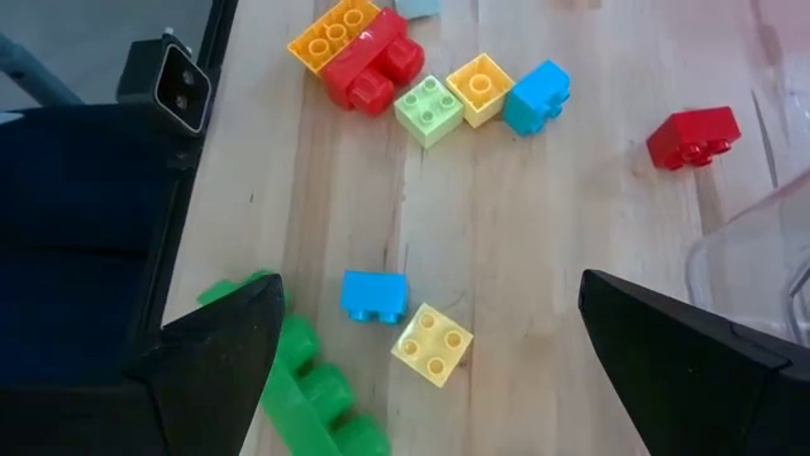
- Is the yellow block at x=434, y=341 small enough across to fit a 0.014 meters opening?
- No.
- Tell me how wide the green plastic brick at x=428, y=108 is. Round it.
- The physical width of the green plastic brick at x=428, y=108 comes out to 0.03 meters.
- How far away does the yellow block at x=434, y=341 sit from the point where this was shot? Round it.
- The distance between the lens and the yellow block at x=434, y=341 is 0.21 meters.
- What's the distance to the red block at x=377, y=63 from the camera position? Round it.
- From where the picture was taken, the red block at x=377, y=63 is about 0.27 meters away.
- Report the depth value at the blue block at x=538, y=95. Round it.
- From the viewpoint of this photo, the blue block at x=538, y=95 is 0.24 meters away.
